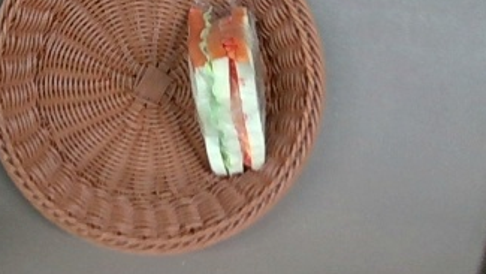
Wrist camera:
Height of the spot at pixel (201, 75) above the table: 12.8 cm
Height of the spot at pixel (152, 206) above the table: 1.7 cm
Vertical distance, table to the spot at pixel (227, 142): 6.8 cm
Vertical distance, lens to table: 55.1 cm
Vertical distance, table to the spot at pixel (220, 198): 2.8 cm
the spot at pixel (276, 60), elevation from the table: 2.0 cm
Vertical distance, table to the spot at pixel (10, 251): 0.0 cm
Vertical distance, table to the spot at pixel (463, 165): 0.0 cm
